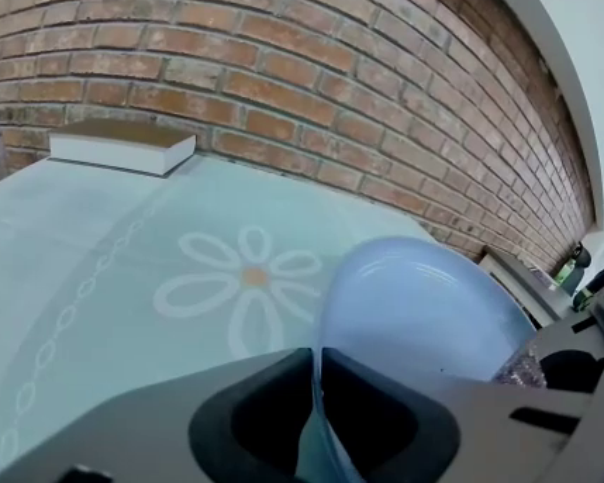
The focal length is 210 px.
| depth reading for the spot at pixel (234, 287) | 0.161 m |
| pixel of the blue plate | (421, 304) |
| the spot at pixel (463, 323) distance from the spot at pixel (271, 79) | 0.484 m |
